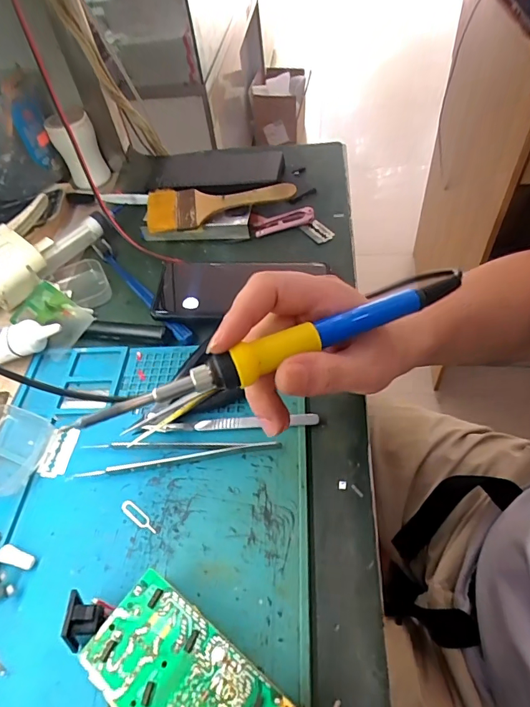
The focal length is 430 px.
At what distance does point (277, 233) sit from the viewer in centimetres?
47.7

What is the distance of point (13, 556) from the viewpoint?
0.947 ft

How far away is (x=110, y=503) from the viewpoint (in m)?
0.312

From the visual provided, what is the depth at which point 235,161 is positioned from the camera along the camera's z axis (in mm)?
563

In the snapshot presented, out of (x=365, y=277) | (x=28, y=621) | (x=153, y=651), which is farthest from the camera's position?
(x=365, y=277)

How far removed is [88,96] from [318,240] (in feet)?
1.120

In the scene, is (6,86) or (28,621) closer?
(28,621)

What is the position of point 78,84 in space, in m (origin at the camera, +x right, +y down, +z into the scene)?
(-0.225, -0.324, 0.520)

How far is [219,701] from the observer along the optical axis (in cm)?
21.7

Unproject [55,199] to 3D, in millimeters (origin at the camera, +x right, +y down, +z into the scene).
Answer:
(-257, -189, 531)

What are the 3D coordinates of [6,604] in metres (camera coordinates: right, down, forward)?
(-0.164, 0.160, 0.275)

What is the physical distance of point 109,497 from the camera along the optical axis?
315mm

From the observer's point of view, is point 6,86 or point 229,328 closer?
point 229,328

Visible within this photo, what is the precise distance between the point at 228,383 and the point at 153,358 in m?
0.195

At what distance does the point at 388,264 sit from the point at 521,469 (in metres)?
1.205

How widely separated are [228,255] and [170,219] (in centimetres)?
7.3

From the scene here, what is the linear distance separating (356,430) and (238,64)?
2107mm

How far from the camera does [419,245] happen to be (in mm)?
1242

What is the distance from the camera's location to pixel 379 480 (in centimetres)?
54.6

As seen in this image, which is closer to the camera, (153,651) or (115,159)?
(153,651)

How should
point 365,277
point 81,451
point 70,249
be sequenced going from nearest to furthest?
point 81,451, point 70,249, point 365,277

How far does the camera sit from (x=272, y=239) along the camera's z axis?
0.476m

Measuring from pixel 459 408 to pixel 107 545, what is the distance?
98.8cm
